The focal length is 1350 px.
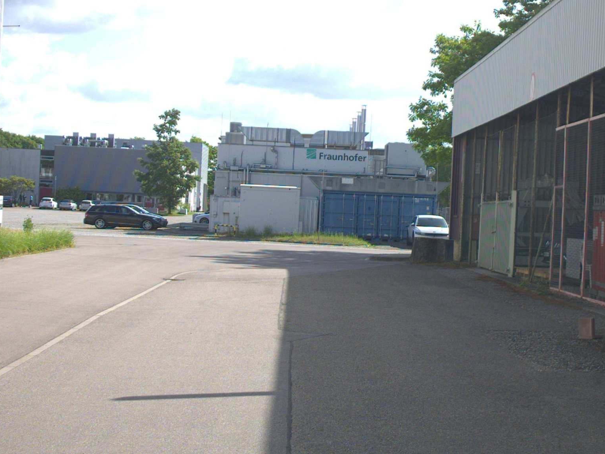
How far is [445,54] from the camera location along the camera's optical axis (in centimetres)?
5225

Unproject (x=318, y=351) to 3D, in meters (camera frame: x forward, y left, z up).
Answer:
(14.84, -0.18, -1.36)

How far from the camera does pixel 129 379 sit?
1222 centimetres

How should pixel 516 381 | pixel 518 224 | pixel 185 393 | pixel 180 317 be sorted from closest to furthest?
pixel 185 393 → pixel 516 381 → pixel 180 317 → pixel 518 224

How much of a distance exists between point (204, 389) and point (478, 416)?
8.45 feet

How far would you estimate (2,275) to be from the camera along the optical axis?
26290mm

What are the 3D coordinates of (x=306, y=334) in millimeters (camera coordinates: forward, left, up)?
(16774, -55, -1321)

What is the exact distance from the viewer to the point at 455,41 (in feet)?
172

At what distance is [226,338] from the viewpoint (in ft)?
52.7

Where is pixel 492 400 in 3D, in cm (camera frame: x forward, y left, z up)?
(1135, -159, -144)

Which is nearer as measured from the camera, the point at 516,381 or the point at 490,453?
the point at 490,453

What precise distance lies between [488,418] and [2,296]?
12591 mm

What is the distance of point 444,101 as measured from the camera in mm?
52415

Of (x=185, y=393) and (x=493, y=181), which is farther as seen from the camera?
(x=493, y=181)

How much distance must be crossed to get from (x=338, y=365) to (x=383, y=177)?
63.3 metres

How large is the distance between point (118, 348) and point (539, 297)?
11935 mm

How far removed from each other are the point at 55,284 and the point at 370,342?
10489 mm

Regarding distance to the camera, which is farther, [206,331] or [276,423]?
[206,331]

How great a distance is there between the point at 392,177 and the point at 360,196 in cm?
617

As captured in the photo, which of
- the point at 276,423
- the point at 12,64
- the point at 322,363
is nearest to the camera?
the point at 276,423

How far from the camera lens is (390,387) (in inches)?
473

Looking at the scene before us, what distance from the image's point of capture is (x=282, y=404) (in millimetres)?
10819

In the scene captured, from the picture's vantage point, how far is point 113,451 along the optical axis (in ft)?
28.6
